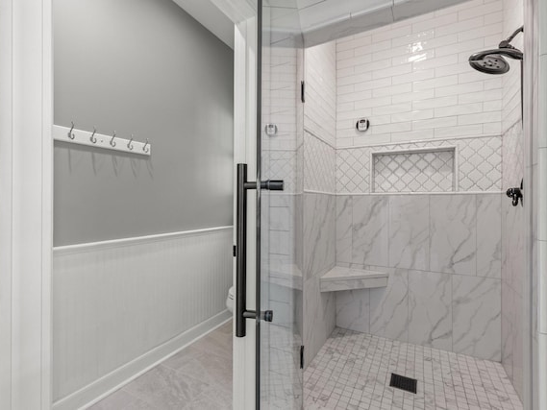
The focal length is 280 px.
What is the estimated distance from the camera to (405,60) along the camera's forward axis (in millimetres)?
2207

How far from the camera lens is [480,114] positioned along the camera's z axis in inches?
77.6

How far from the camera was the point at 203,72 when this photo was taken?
7.03 feet

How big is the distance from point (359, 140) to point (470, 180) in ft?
2.78

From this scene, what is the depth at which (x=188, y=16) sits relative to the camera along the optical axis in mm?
1990

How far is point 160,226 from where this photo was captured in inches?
71.6

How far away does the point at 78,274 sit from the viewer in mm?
1325

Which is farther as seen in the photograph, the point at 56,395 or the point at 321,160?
the point at 321,160

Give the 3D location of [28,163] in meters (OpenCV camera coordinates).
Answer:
(-0.58, -0.10, 0.66)

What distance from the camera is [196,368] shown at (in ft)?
5.64

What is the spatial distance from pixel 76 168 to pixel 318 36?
4.33 ft

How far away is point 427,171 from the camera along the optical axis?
2198mm

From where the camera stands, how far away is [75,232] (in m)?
1.32

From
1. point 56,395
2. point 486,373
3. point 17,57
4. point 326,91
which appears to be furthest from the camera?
point 326,91

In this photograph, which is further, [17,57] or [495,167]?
[495,167]

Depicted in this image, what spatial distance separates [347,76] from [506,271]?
184 centimetres

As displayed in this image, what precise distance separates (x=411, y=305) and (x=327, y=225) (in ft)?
2.91

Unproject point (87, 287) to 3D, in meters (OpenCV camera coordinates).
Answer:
(-0.92, 0.41, 1.37)

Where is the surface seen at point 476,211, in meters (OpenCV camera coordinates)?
(1.41, 0.05, 1.98)

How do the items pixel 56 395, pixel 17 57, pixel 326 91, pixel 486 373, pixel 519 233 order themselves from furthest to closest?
1. pixel 326 91
2. pixel 486 373
3. pixel 519 233
4. pixel 56 395
5. pixel 17 57

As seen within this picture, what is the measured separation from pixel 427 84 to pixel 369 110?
0.44m

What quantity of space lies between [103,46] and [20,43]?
37.4 inches

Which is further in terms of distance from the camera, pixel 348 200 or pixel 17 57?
pixel 348 200
